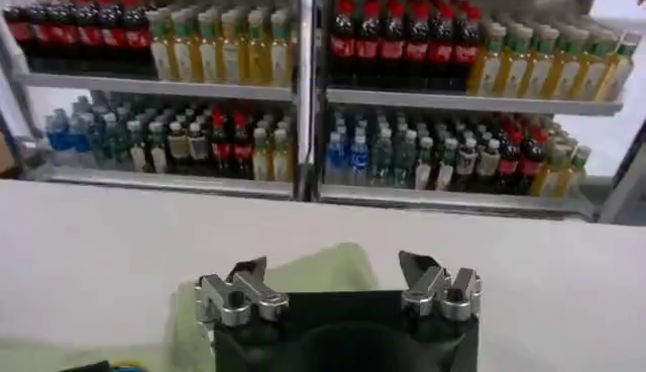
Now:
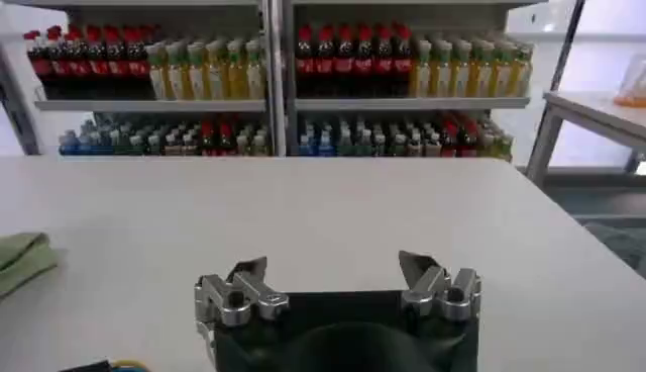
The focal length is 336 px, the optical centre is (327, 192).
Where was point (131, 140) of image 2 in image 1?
[129, 126]
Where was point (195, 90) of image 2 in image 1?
[206, 70]
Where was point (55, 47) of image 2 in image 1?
[36, 6]
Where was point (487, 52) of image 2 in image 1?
[577, 42]
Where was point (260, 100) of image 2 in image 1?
[285, 87]
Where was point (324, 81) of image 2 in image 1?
[365, 68]
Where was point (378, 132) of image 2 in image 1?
[424, 134]
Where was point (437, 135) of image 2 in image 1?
[496, 143]
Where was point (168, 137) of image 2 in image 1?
[172, 125]
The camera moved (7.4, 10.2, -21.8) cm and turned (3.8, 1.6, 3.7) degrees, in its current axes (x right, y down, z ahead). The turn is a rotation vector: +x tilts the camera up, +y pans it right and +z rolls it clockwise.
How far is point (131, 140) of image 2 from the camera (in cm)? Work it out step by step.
Same point in image 1: (129, 126)
Lens distortion: small
Without the rotation = (129, 126) rotated by (-3.8, -1.6, -3.7) degrees = (115, 161)
Parallax in y = 161 - 140 = 21 px
Pixels from centre = 161 - 192 = -31 px
Depth = (focal length * move down - pixels from centre * move ahead) / parallax = (336 * 10.2 - (-31) * (-21.8)) / 21 = (3427.2 - 675.8) / 21 = 2751.4 / 21 = 131.0 cm
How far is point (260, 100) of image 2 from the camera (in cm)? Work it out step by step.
Same point in image 1: (285, 87)
Lens distortion: small
Without the rotation = (285, 87) rotated by (-3.8, -1.6, -3.7) degrees = (270, 114)
Parallax in y = 114 - 100 = 14 px
Pixels from centre = 114 - 192 = -78 px
Depth = (focal length * move down - pixels from centre * move ahead) / parallax = (336 * 10.2 - (-78) * (-21.8)) / 14 = (3427.2 - 1700.4) / 14 = 1726.8 / 14 = 123.3 cm
